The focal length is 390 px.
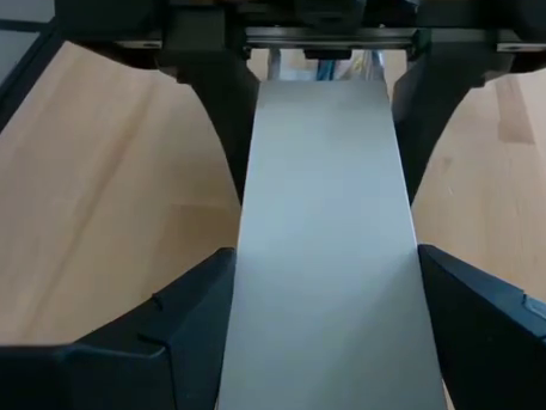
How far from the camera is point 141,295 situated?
176 mm

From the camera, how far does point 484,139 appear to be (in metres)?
0.213

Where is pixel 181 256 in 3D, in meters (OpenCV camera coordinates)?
(-0.043, 0.024, 0.185)

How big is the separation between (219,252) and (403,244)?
0.048 meters

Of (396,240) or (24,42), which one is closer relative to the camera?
(396,240)

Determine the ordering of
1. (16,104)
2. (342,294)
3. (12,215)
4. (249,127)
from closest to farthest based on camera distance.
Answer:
(342,294) < (249,127) < (12,215) < (16,104)

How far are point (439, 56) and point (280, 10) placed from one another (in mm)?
57

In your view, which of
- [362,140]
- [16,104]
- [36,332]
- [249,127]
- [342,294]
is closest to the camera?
[342,294]

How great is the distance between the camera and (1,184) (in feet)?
0.698

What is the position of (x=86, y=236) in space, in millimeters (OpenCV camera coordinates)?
(-90, 15, 194)

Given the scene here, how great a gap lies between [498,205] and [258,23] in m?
0.148

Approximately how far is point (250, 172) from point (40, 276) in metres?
0.128

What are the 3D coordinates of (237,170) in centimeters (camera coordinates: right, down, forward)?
(-1.4, -1.4, 15.4)

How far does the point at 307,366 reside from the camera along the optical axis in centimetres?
8.4

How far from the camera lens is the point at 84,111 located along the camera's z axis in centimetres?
24.1

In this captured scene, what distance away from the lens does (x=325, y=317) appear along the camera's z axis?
0.090m

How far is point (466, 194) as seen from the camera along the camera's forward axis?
19.4cm

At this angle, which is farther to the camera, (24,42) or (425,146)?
(24,42)

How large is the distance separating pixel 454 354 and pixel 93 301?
152mm

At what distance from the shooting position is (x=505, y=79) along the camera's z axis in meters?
0.238

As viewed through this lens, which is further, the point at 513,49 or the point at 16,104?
the point at 16,104

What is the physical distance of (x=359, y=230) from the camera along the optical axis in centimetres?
10.3

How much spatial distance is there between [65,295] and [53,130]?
0.349 feet
